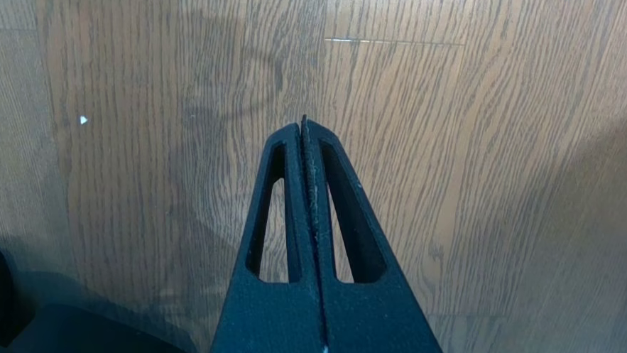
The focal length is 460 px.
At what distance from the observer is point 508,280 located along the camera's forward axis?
0.542 metres

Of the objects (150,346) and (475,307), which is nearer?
(150,346)

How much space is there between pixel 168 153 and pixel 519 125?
33.9cm

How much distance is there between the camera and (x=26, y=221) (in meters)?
0.459

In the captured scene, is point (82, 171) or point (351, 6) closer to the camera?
point (351, 6)

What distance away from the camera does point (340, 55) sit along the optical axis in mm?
411

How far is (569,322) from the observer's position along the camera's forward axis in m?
0.577

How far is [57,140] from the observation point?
1.384 feet

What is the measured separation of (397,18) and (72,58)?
29.5 cm

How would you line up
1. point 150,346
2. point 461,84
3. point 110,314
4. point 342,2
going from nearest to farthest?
point 342,2 → point 461,84 → point 150,346 → point 110,314

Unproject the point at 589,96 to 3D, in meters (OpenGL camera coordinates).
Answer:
(0.250, 0.074, -0.443)

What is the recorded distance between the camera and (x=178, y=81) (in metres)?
0.409

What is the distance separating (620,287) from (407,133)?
0.322 m

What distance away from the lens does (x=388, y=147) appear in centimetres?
45.6

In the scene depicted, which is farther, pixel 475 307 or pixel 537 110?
pixel 475 307

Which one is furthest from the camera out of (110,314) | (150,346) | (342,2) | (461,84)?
(110,314)

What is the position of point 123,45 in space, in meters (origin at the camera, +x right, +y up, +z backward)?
(-0.172, 0.119, -0.389)

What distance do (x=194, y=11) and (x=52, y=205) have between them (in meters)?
0.255

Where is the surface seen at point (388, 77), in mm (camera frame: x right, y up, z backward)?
(66, 92, -424)

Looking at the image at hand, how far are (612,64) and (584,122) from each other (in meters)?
0.056

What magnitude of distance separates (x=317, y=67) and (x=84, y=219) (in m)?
0.291

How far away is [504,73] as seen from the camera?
42.9 centimetres

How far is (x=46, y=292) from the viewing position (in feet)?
1.651
